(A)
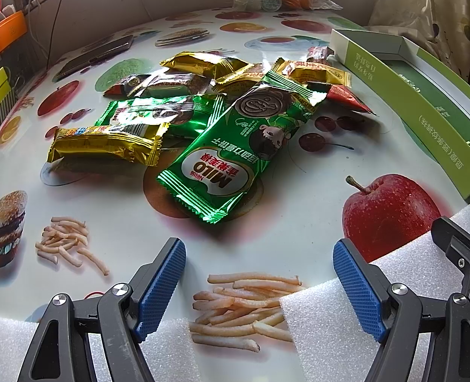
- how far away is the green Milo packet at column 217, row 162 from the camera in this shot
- Close to 13.9cm.
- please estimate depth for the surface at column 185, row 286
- I'd estimate 11.4cm.
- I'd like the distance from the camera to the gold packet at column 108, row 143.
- About 15.0cm.
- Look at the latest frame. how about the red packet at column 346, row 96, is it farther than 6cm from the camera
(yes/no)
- Yes
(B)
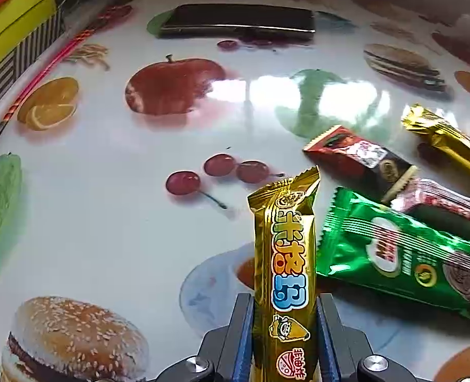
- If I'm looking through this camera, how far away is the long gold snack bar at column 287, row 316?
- I'd estimate 10.0cm.
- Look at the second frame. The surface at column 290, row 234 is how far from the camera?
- Maybe 11.6cm.
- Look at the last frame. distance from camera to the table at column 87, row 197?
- Approximately 18.2cm.
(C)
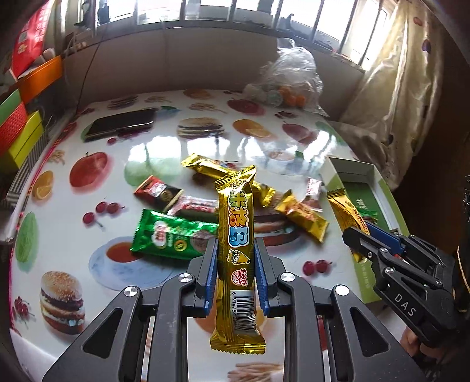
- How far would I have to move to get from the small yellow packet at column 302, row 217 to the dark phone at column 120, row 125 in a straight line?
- I'd say 37.4cm.
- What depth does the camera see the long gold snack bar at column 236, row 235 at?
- The long gold snack bar at column 236, row 235 sits about 11.0cm away.
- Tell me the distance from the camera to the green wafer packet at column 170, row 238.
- Roughly 18.4cm from the viewpoint.
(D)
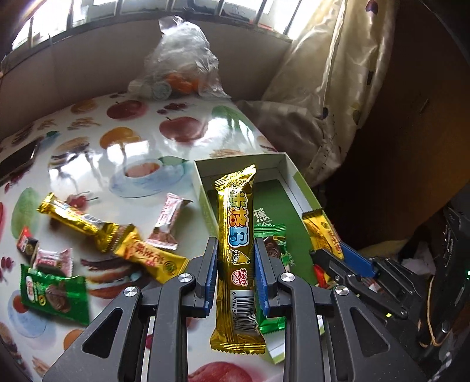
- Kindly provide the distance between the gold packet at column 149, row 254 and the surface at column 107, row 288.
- About 6.7cm.
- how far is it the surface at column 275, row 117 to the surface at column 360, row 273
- Roughly 51.5cm.
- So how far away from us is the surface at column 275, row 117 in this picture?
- 53.0cm from the camera.
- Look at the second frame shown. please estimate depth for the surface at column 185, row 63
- The surface at column 185, row 63 sits about 26.4cm away.
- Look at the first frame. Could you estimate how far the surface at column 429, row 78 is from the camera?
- The depth is 21.6cm.
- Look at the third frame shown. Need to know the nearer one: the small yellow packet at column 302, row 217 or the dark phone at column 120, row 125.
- The small yellow packet is closest.
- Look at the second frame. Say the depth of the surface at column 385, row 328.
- That's 13.1cm.
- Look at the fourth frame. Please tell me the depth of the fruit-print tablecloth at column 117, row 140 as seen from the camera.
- That's 25.0cm.
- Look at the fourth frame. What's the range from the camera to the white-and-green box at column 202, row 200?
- It's 20.2cm away.
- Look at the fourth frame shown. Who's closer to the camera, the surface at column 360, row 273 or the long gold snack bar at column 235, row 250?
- The long gold snack bar at column 235, row 250 sits closer.
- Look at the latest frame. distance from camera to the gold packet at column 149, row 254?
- Around 15.7cm.
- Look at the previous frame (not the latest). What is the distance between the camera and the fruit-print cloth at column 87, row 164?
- About 23.8cm from the camera.
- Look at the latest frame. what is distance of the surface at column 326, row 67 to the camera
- 40.3cm.
